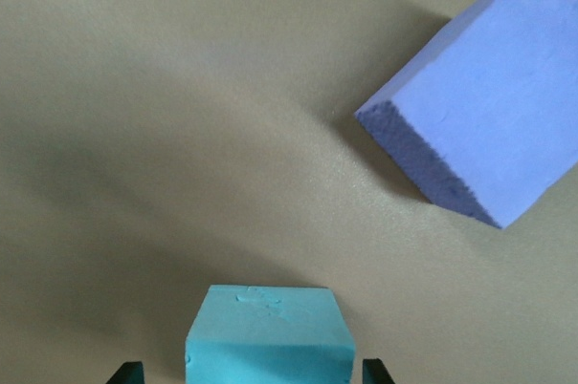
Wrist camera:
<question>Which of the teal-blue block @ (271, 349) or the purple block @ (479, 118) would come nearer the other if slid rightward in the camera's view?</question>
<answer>The teal-blue block</answer>
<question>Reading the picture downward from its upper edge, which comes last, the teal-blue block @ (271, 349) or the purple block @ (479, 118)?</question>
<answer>The teal-blue block</answer>
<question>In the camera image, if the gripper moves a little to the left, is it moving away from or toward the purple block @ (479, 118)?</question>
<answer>Away from</answer>
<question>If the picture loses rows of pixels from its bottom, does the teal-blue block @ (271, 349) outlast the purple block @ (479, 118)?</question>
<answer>No</answer>
